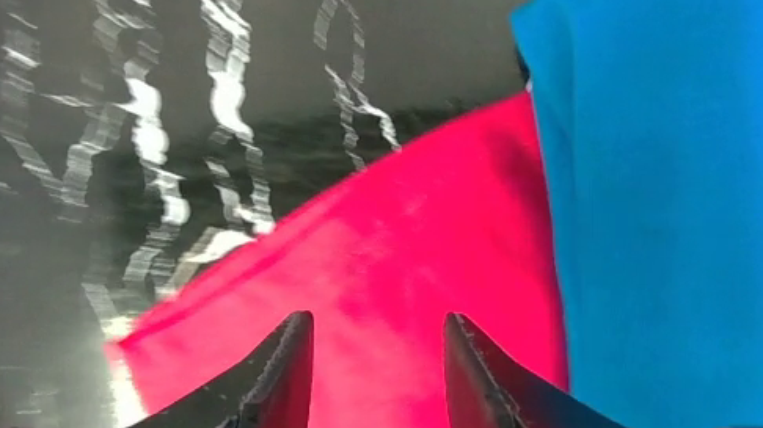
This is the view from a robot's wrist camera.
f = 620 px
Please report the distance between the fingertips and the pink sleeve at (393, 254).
Estimated at 5 centimetres.
